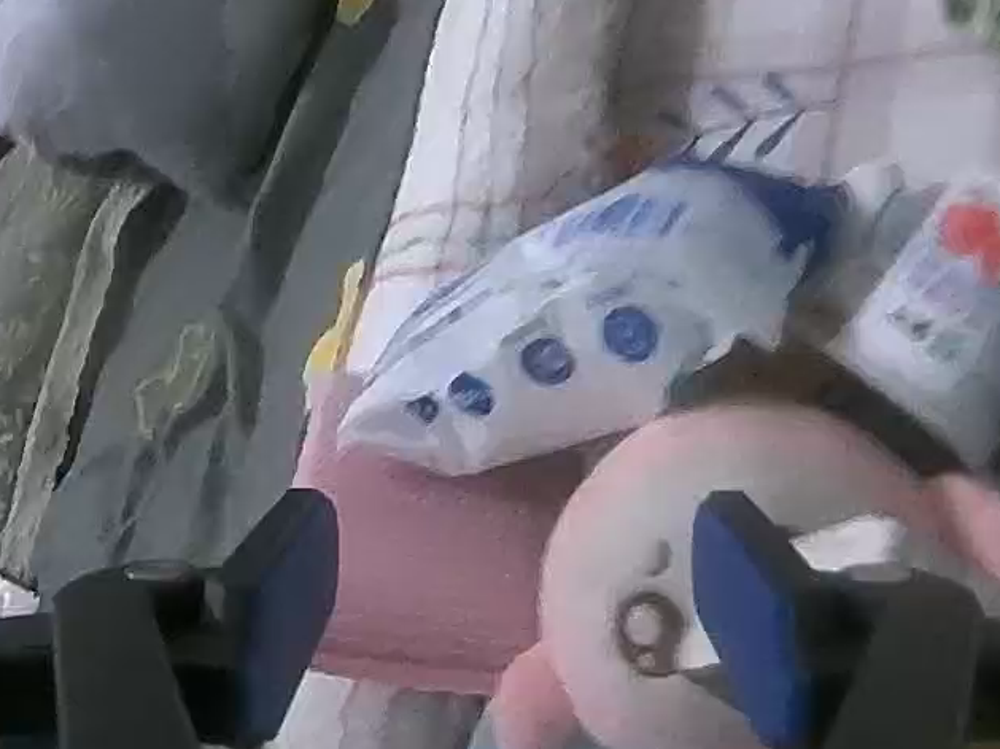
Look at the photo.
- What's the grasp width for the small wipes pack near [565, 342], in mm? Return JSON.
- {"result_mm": 60}
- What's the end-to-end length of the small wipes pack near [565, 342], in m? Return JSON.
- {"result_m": 0.164}
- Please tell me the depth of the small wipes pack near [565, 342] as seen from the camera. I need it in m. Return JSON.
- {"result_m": 0.307}
